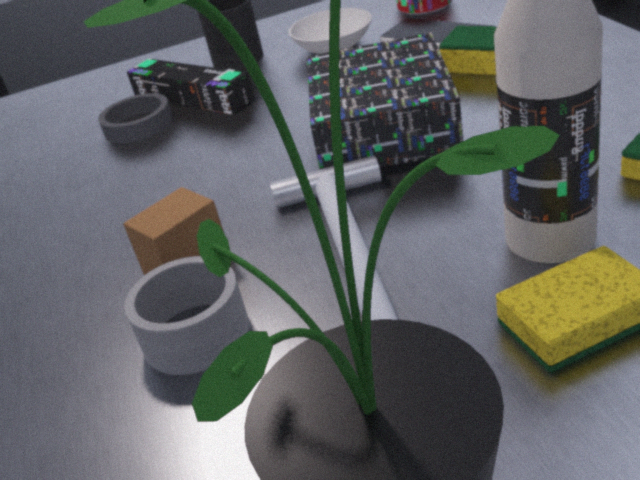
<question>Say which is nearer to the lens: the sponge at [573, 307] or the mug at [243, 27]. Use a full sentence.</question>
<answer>In this photo, of the sponge at [573, 307] and the mug at [243, 27], the one closer to the camera is the sponge.</answer>
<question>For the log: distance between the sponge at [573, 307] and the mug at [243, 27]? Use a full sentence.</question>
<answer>The Euclidean distance from the sponge at [573, 307] to the mug at [243, 27] measures 702 mm.</answer>
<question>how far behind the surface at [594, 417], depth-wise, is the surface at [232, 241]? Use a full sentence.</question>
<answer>From the camera, the surface at [232, 241] is more distant than the surface at [594, 417] by 247 mm.</answer>
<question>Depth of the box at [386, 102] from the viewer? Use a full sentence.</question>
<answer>The distance from the camera to the box at [386, 102] comes out to 784 mm.</answer>
